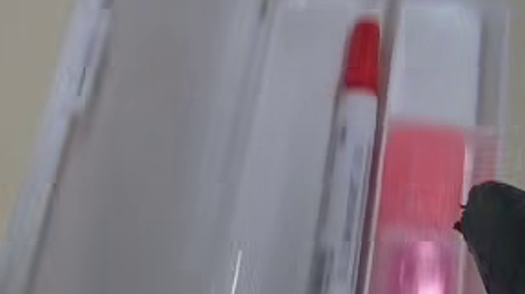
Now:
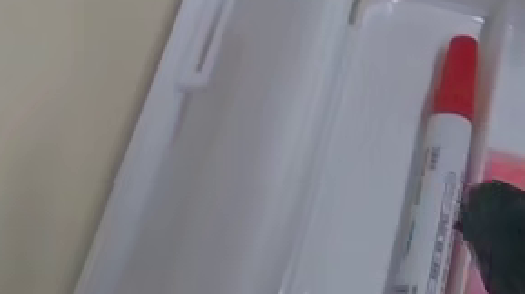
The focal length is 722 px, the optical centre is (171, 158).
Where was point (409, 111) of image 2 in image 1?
[323, 91]
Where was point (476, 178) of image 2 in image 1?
[381, 146]
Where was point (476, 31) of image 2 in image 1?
[380, 11]
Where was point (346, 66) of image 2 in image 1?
[263, 58]
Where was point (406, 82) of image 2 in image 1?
[318, 66]
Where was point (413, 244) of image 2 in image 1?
[328, 211]
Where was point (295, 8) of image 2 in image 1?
[201, 16]
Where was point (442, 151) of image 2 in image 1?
[350, 125]
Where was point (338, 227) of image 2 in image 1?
[266, 204]
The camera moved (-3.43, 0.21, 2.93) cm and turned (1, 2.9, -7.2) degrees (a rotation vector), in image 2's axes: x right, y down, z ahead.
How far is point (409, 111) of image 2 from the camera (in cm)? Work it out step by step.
Same point in image 1: (323, 91)
Lens distortion: small
Without the rotation = (323, 91) rotated by (-1, -2.9, 7.2) degrees = (291, 121)
Disparity in x = 291 - 409 = -118 px
Pixels from centre = 291 - 171 = 120 px
Depth = (focal length * move right - pixels from centre * move ahead) / disparity = (722 * (-3.43) - 120 * 2.93) / (-118) = (-2476.46 - 351.6) / (-118) = -2828.06 / (-118) = 24.0 cm
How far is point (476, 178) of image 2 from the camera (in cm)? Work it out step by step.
Same point in image 1: (381, 146)
Lens distortion: small
Without the rotation = (381, 146) rotated by (-1, -2.9, 7.2) degrees = (341, 182)
Disparity in x = 341 - 476 = -135 px
Pixels from centre = 341 - 171 = 170 px
Depth = (focal length * move right - pixels from centre * move ahead) / disparity = (722 * (-3.43) - 170 * 2.93) / (-135) = (-2476.46 - 498.1) / (-135) = -2974.56 / (-135) = 22.0 cm
